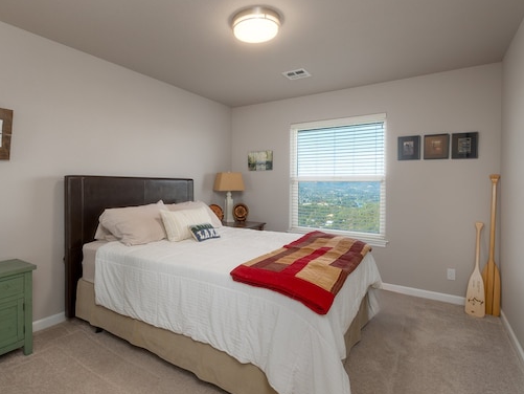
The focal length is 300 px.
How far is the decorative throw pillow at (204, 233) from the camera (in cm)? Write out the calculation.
Edges: (192, 234), (216, 229)
Real size ≈ 22.8 cm
Size in the image = √((216 − 192)² + (234 − 229)²) = 25 px
Depth = focal length × real size / size in the image = 300 × 22.8 / 25 = 273.6 cm
